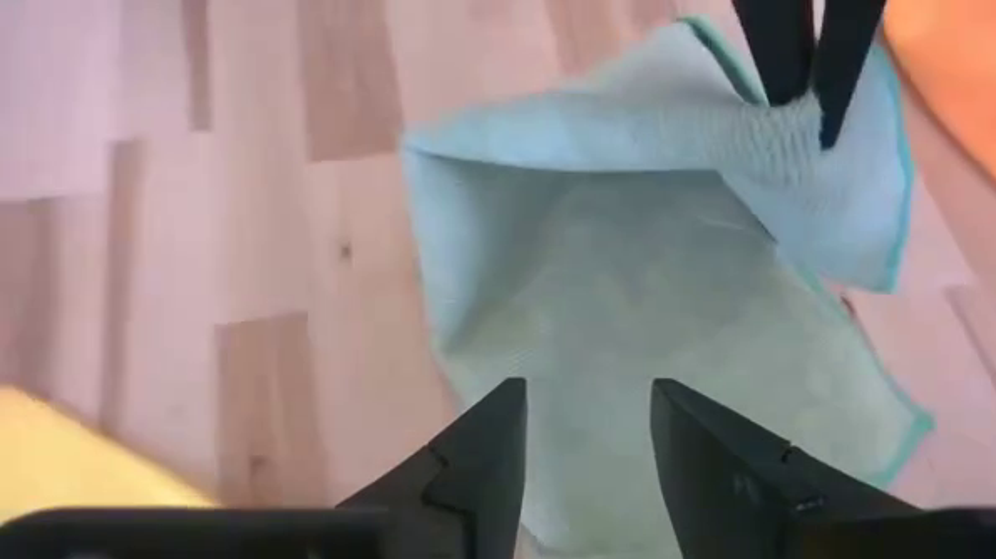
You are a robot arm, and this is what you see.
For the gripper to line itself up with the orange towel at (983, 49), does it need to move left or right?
right

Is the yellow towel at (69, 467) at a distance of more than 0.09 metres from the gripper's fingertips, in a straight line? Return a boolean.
true

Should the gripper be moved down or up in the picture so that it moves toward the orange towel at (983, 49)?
up

